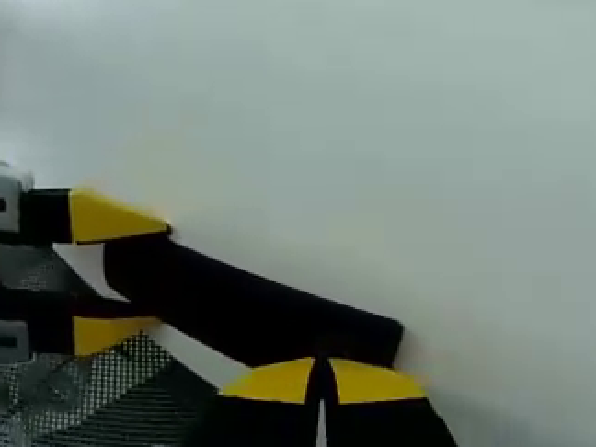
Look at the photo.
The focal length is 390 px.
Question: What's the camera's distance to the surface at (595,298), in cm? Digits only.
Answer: 10.0

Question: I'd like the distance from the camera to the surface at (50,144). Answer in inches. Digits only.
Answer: 9.3

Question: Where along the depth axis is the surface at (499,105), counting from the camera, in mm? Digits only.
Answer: 110

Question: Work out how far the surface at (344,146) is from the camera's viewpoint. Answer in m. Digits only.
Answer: 0.137

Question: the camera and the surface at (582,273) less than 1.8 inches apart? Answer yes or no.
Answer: No

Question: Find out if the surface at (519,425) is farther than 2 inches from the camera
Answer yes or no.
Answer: Yes

